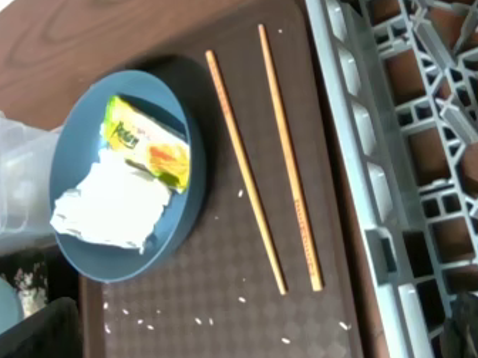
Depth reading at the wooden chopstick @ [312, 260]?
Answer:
0.359 m
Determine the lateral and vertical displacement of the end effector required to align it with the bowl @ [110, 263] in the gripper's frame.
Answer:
left 0.145 m, down 0.203 m
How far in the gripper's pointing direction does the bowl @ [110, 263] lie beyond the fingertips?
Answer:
0.299 m
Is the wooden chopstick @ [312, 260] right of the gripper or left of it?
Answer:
right
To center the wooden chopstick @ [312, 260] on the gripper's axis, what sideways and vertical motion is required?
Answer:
right 0.042 m, down 0.145 m
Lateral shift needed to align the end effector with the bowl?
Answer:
left 0.145 m
